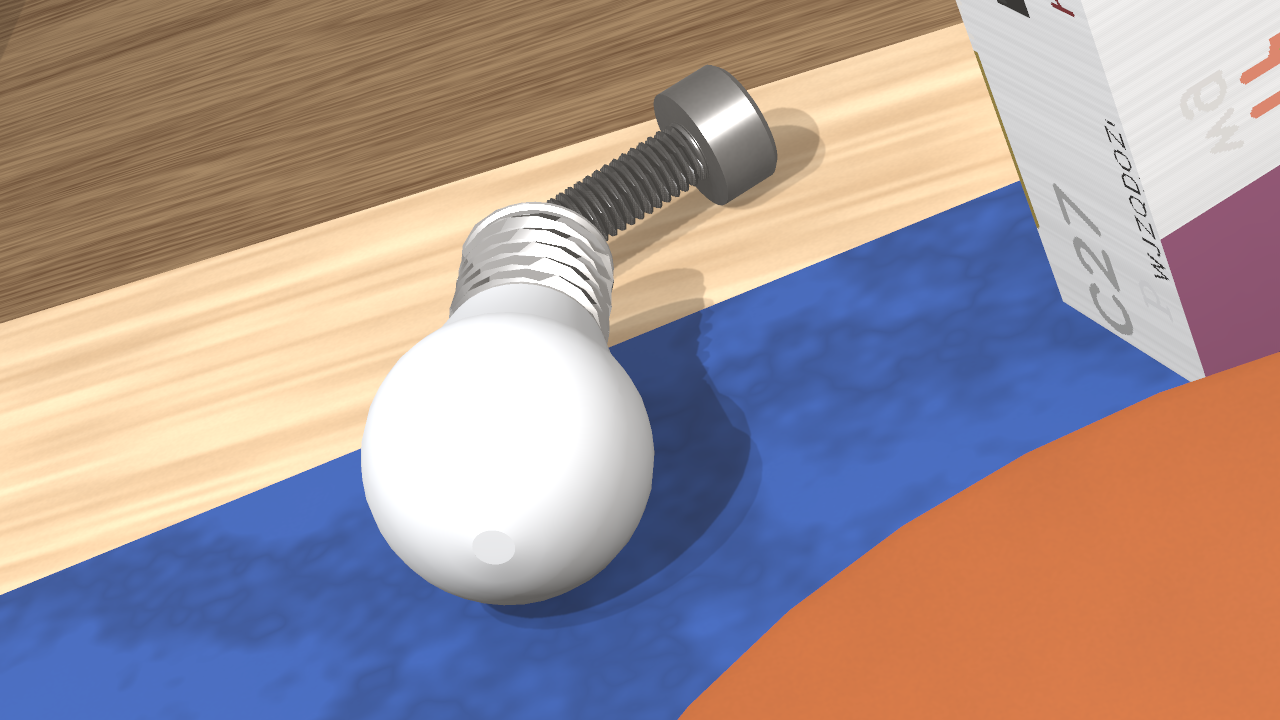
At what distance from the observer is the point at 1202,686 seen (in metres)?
0.37

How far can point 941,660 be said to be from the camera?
37.6 centimetres

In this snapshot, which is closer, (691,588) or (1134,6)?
(1134,6)

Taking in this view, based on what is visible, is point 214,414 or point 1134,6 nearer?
point 1134,6

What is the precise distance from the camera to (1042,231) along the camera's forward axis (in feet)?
1.48

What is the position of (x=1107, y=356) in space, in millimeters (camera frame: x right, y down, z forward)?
(70, -1, 444)

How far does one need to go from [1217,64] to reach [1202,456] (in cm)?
5.7

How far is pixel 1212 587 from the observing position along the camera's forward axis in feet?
1.23

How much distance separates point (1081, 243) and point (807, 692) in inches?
3.85

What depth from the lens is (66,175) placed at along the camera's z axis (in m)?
2.20

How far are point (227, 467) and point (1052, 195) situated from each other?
0.524ft

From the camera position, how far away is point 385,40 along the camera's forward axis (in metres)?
2.19

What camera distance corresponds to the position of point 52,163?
222.9 cm

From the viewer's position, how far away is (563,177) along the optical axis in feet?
1.82

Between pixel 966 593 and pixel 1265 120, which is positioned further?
pixel 1265 120

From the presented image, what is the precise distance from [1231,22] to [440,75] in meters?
1.72

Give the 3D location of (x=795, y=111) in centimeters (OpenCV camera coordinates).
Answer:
(2.9, -4.6, 54.3)

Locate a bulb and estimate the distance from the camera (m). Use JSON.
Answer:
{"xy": [513, 421], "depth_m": 0.420}
